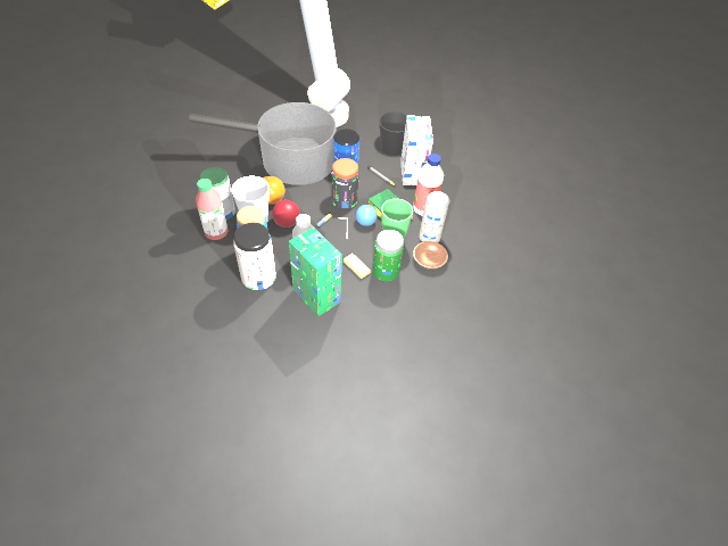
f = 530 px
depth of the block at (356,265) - 4.0 feet.
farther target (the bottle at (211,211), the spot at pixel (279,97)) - The spot at pixel (279,97).
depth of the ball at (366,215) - 4.2 feet.
